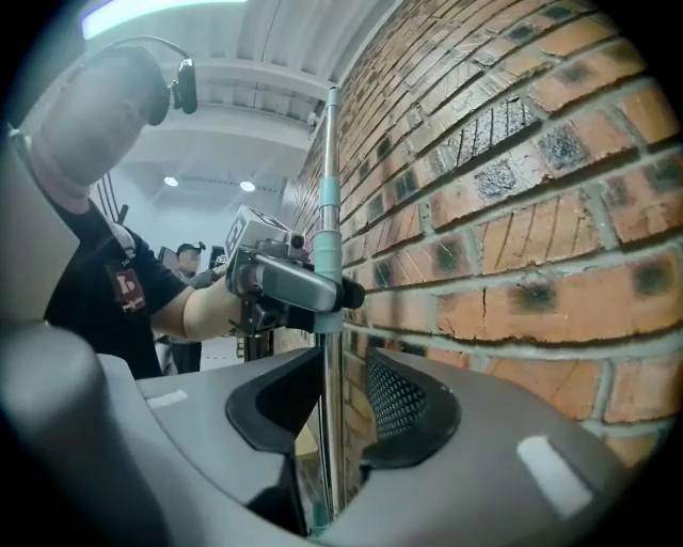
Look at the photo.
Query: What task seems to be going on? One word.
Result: Grasping
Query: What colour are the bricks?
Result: The bricks are orange-brown with dark patches.
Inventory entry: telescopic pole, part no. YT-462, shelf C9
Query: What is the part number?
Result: YT-462
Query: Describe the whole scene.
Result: A gripper's jaws are around a shiny metal pole with teal sections, next to a brick wall. On the left, a person in a dark shirt wearing a head-mounted device holds another device against the pole. Another person stands in the background of a bright room with ceiling lights.
Query: Tell me the distance between the camera and the spot at pixel <329, 213>. (Unit: centimetres)
Result: 15.1
Query: Measure the straight-line distance from the spot at pixel <329, 213> to the point at <215, 354>. (Unit: centimetres)
Result: 414.8
